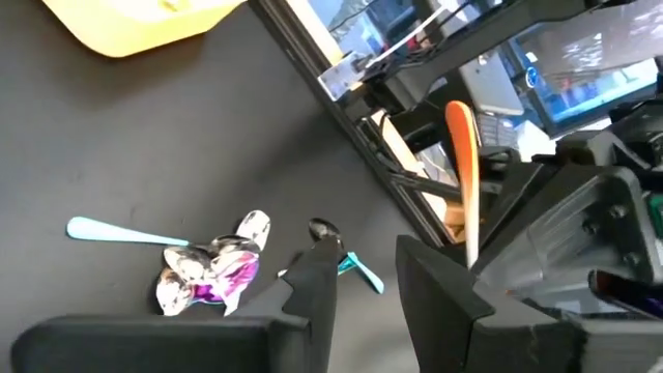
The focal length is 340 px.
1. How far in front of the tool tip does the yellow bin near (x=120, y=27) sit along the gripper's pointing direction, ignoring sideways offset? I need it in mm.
232
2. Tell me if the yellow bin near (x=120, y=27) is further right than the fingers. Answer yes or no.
no
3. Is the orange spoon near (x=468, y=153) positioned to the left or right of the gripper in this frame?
right
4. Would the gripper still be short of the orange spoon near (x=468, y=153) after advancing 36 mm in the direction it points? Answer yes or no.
yes
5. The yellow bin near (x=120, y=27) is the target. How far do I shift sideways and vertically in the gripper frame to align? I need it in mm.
203 to the left / 91 up
